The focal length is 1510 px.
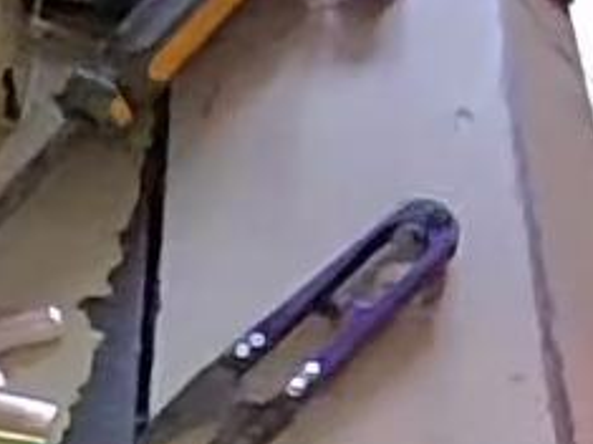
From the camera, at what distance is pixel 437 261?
0.370 m

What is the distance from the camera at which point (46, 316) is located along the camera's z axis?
359mm

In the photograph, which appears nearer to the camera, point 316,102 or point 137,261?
point 137,261

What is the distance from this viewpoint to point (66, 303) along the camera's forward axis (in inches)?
14.29

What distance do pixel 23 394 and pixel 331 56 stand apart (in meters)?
0.144

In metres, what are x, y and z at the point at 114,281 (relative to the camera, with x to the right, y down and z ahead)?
(-0.044, 0.014, 0.370)

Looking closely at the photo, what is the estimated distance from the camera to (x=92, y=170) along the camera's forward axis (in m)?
0.386

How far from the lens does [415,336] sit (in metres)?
0.357

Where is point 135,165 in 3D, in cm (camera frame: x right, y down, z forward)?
(-4.1, -1.5, 39.1)

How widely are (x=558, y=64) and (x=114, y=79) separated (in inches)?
5.44

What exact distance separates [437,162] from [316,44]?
5.5 cm

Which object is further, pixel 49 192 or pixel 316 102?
pixel 316 102

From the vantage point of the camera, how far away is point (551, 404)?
0.352 meters

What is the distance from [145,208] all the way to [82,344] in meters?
0.046

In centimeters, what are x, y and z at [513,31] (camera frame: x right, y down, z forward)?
(6.5, -5.7, 45.0)

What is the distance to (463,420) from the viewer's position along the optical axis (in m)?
0.344

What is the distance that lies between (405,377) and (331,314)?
0.97 inches

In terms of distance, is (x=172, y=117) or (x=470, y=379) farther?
(x=172, y=117)

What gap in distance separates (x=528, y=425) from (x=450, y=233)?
54mm

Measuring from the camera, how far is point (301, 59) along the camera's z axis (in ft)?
1.415

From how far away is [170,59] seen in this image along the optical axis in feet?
1.322
